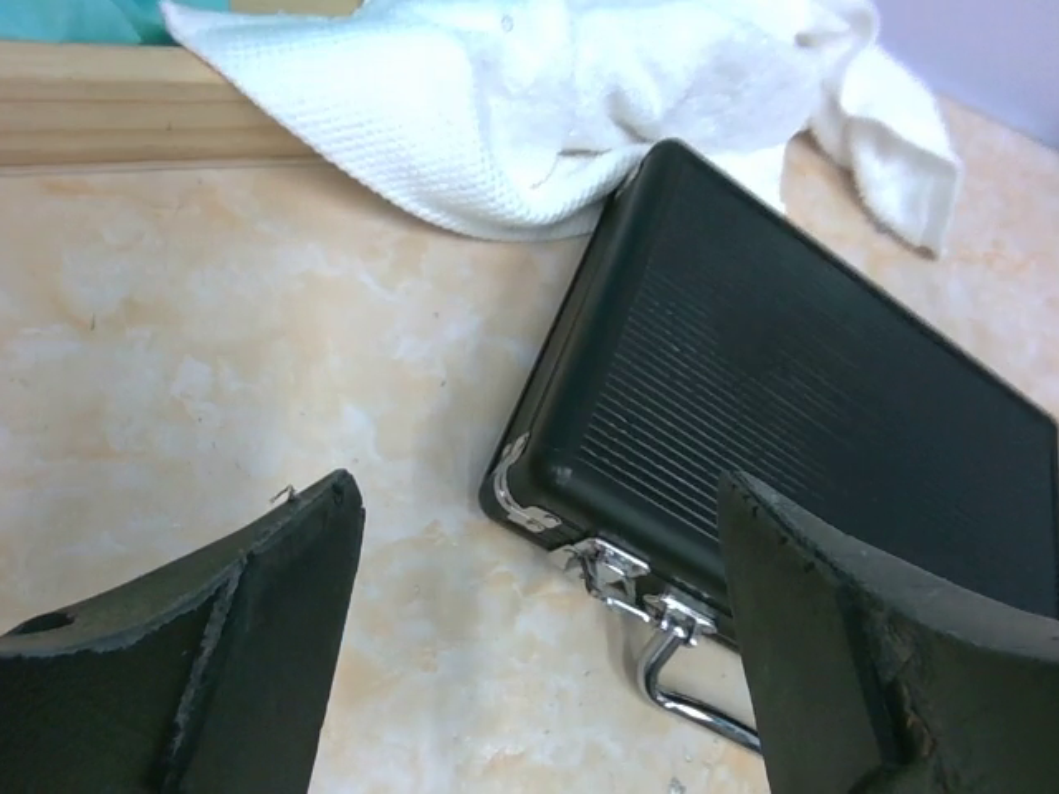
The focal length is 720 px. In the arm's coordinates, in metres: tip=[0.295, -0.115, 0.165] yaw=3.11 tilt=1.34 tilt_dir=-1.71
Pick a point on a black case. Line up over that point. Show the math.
Black case: at (733, 359)
Spot straight below the gripper: (370, 605)
Offset right in the picture ≈ 0.137 m
Offset up in the picture ≈ 0.106 m
Picture right, in the arm's axes = (cos(yaw), sin(yaw)) = (cos(3.11), sin(3.11)) = (-1.000, 0.032)
Picture up, in the arm's axes = (-sin(yaw), cos(yaw)) = (-0.032, -1.000)
Move = offset right · picture right + offset up · picture up = 0.137 · (-1.000, 0.032) + 0.106 · (-0.032, -1.000) = (-0.140, -0.102) m
New position = tip + move = (0.295, -0.115) + (-0.140, -0.102) = (0.155, -0.217) m
Distance to move = √((-0.140)² + (-0.102)²) = 0.173 m
Lined up to begin with (within 0.02 m)? 0.173 ≥ 0.02, so no
